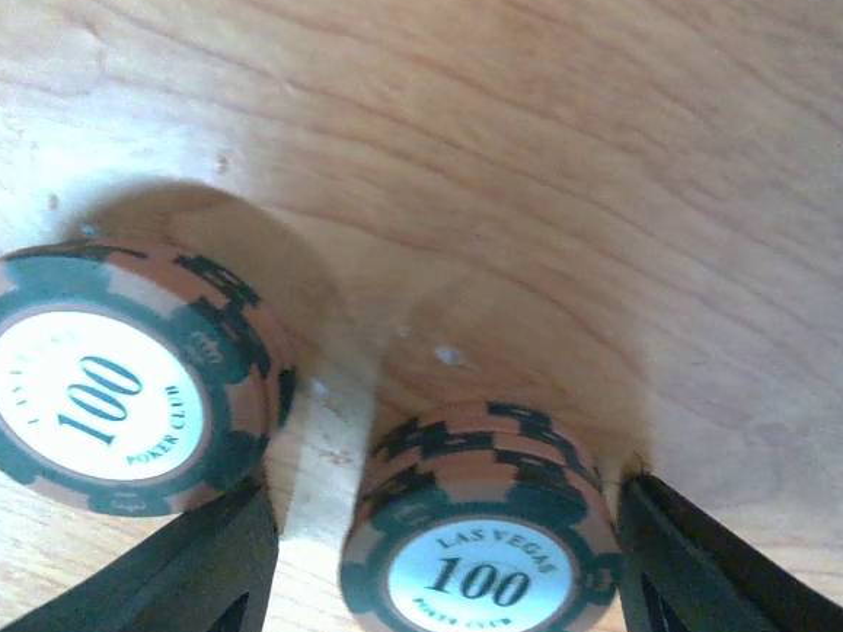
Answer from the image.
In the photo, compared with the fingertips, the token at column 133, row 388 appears higher.
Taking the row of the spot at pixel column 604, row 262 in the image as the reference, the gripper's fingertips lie below it.
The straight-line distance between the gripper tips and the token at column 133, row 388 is 5.2 centimetres.
